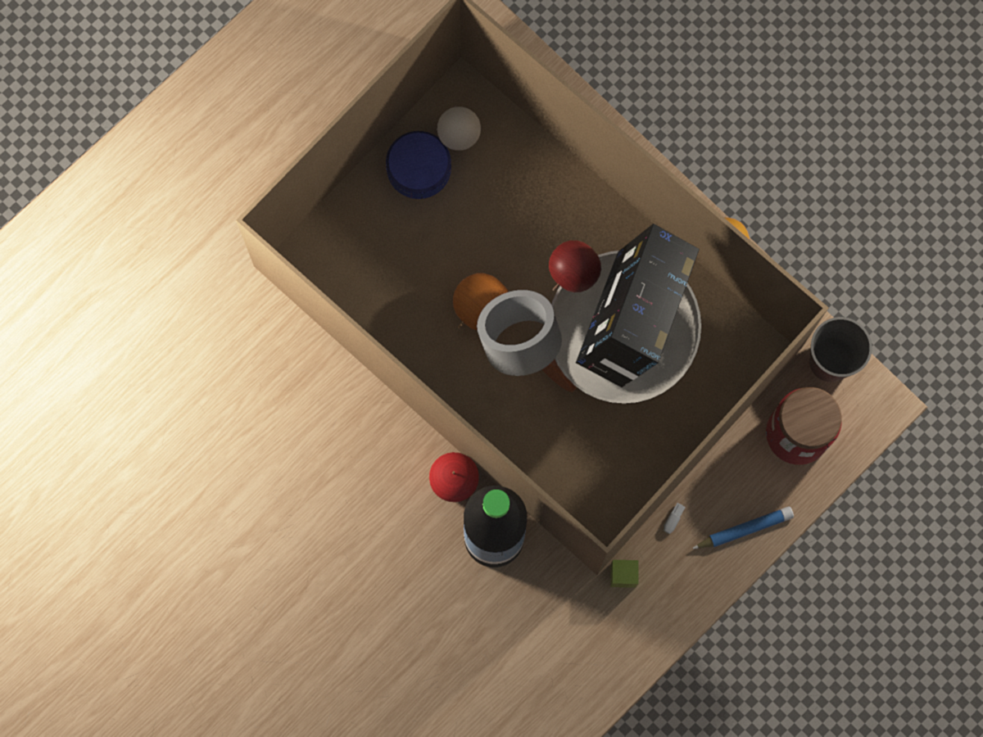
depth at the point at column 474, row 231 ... 2.8 metres
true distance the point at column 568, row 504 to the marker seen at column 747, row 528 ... 0.2 metres
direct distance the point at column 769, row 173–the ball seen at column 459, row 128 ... 0.9 metres
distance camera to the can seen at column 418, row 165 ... 2.8 metres
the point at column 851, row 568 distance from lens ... 3.4 metres
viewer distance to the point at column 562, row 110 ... 2.7 metres
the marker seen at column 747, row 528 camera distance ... 2.7 metres
